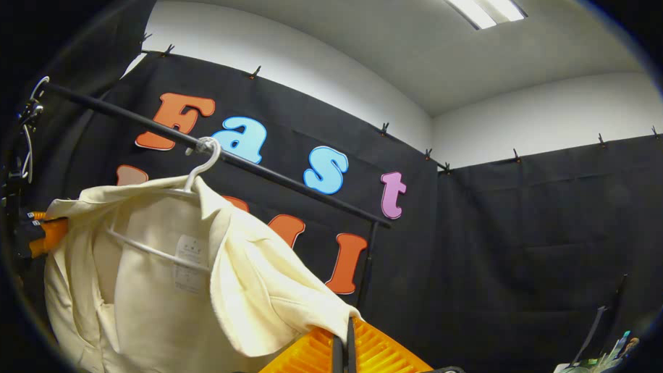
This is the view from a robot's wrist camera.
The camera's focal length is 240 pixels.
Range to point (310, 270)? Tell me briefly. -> Looking through the camera, point (310, 270) is about 0.96 m away.
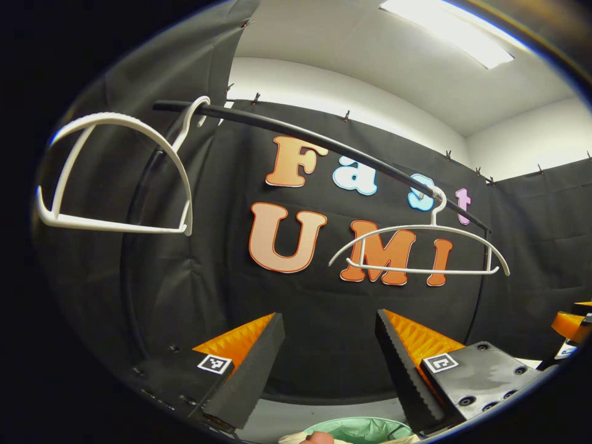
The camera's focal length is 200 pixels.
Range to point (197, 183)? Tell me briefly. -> Looking through the camera, point (197, 183) is about 0.84 m away.
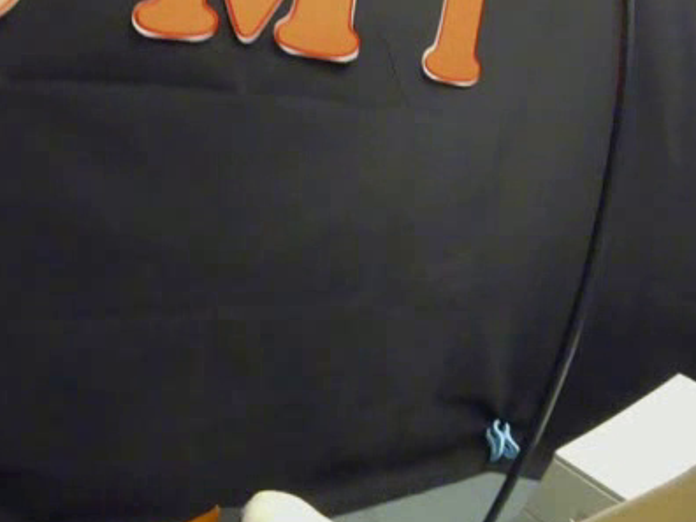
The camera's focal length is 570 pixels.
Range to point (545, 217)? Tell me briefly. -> Looking through the camera, point (545, 217) is about 1.14 m away.
